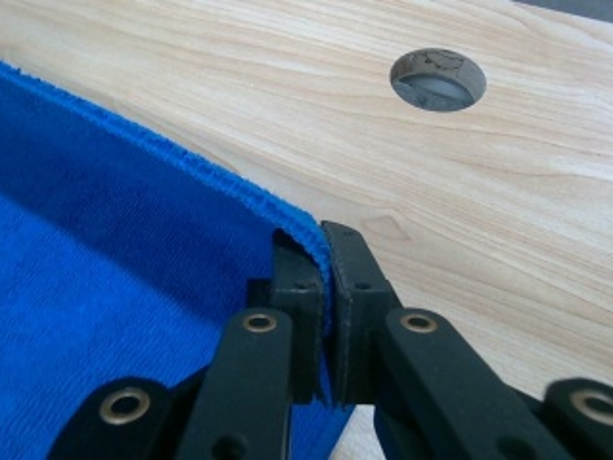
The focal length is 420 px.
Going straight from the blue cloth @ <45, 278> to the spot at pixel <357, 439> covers 14.2 centimeters.
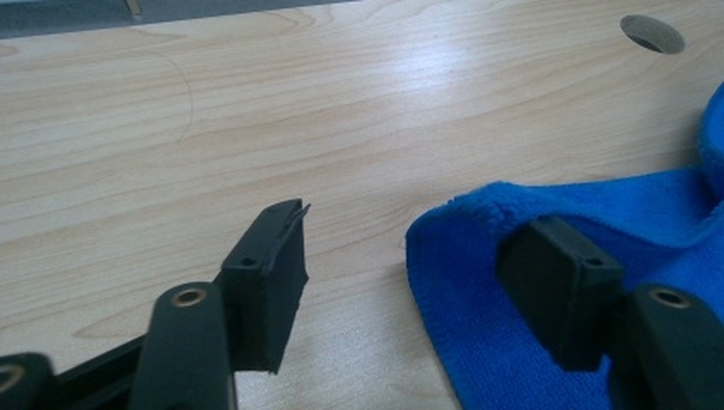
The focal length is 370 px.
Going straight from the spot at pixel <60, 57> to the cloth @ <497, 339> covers 26.4 centimeters.
